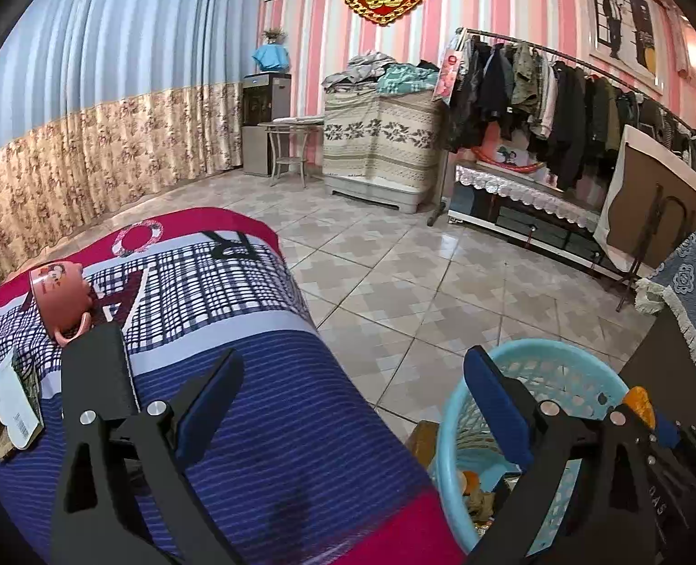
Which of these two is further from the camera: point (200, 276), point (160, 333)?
Point (200, 276).
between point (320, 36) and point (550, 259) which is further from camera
Point (320, 36).
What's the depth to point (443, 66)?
About 1183 mm.
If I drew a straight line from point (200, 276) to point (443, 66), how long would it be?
About 1686 mm.
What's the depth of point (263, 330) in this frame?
About 225 mm.
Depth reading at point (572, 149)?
About 1021 mm.
